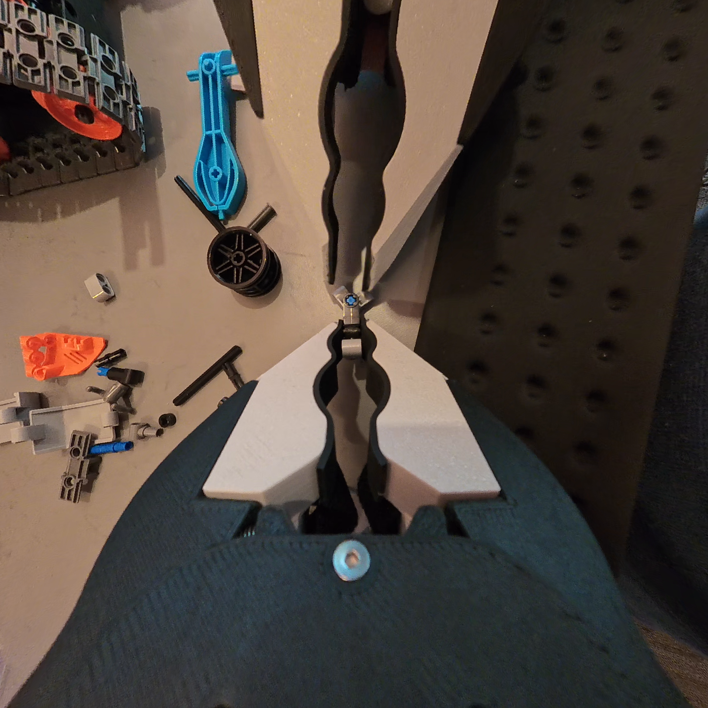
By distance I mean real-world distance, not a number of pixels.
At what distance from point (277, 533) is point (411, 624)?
0.03 metres

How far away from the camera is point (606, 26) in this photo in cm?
12.7

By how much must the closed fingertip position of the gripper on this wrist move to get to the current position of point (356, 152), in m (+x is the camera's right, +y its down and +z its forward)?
(0.001, -0.093, 0.008)

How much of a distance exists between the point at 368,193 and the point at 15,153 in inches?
8.38

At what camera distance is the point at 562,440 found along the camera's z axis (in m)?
0.12

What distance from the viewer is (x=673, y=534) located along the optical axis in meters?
0.12

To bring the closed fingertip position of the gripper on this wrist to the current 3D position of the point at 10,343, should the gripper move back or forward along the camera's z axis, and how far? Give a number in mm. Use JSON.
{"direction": "forward", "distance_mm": 27}

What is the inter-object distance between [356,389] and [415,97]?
11.6 cm

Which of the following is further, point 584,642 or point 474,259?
point 474,259

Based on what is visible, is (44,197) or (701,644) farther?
(44,197)

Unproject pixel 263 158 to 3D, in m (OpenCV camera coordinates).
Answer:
(-0.050, -0.110, 0.166)

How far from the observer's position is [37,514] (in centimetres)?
17.1

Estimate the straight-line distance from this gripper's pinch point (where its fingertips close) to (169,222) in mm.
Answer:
124

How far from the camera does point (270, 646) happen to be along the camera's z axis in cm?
4.1

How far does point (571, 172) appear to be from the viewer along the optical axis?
0.13 meters

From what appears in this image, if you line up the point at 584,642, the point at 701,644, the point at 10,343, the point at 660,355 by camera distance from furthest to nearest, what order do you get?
the point at 10,343 > the point at 701,644 > the point at 660,355 > the point at 584,642

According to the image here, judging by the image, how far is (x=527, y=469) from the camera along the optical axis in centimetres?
6.8

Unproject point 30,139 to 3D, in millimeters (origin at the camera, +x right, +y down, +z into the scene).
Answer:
(-190, -126, 175)

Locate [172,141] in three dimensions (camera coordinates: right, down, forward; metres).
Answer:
(-0.106, -0.124, 0.173)

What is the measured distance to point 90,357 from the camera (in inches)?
6.71

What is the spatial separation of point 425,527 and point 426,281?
0.395ft

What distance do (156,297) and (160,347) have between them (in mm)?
29

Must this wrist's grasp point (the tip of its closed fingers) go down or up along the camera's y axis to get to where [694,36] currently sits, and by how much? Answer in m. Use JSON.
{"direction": "up", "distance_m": 0.116}

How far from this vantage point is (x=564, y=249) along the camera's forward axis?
124 millimetres

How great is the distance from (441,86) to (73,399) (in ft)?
0.76

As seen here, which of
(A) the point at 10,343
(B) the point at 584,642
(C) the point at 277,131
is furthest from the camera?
(A) the point at 10,343

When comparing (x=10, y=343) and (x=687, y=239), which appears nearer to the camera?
(x=687, y=239)
